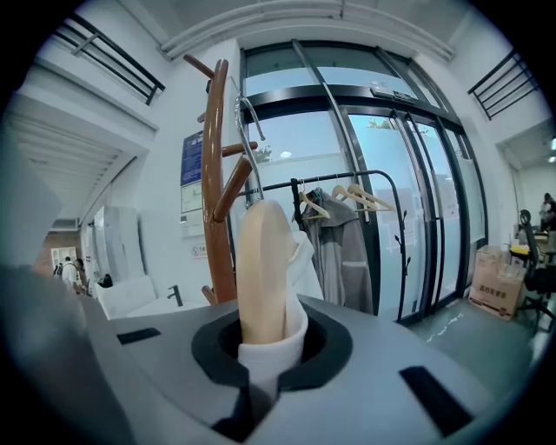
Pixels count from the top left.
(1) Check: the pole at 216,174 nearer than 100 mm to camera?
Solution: no
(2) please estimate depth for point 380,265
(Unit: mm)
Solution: Depth: 966 mm.
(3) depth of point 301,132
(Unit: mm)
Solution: It's 1113 mm away.
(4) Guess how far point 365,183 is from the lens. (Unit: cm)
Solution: Somewhere near 96.7 cm.
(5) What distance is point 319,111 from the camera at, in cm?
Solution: Looks like 109.3 cm.
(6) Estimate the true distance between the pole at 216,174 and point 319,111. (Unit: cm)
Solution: I get 154.6 cm.
